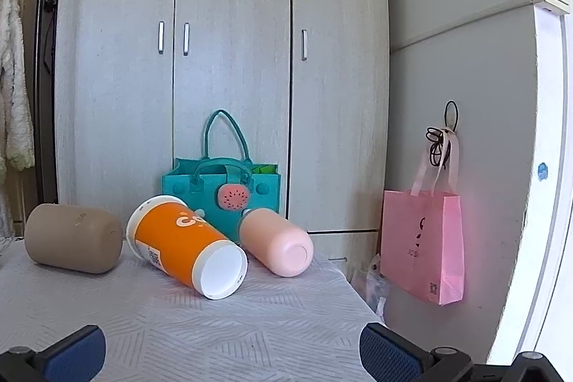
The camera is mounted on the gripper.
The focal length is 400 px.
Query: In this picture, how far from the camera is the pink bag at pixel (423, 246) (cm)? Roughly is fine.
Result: 92 cm
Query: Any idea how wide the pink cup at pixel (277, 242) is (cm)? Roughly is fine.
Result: 6 cm
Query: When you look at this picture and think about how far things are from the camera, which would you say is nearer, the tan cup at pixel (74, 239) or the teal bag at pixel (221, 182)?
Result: The tan cup
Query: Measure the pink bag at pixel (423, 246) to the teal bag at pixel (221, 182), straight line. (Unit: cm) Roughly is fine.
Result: 53 cm
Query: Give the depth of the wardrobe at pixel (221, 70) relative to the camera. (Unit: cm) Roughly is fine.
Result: 108 cm
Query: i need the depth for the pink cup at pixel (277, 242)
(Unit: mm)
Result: 442 mm
